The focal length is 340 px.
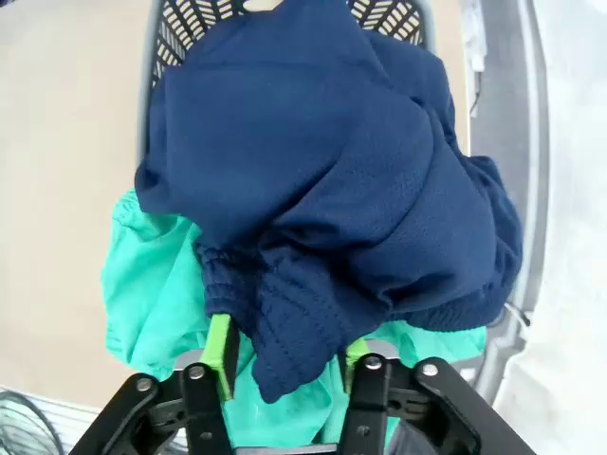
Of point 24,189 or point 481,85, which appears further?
point 481,85

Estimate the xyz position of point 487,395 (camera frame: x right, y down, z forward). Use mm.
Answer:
(907, 785, 1403)

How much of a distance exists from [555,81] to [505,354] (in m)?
1.28

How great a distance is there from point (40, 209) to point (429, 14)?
0.46m

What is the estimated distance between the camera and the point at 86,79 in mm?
320

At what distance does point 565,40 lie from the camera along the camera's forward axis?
1007mm

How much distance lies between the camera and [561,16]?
0.99 meters

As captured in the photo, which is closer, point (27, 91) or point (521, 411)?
point (27, 91)

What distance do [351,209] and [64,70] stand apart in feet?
1.36

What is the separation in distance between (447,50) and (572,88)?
1248 mm

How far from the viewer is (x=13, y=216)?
334 millimetres

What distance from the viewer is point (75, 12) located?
0.986 feet

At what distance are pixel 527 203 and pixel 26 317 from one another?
173.5cm

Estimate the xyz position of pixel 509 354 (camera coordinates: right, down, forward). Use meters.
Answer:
(0.968, 0.557, 1.352)

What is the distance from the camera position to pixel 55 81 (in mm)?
314

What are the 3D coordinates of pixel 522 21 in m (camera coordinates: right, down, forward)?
(1.075, -1.056, 1.209)

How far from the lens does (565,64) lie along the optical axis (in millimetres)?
1051

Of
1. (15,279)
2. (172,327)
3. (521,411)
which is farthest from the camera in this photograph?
(521,411)

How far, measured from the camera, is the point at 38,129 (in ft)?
1.05

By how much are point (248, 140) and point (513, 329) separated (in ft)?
5.60

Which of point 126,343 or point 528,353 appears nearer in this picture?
point 126,343

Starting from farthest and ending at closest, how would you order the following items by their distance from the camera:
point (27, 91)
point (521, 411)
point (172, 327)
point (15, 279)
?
1. point (521, 411)
2. point (15, 279)
3. point (27, 91)
4. point (172, 327)

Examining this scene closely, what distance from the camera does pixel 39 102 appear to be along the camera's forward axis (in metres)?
0.32
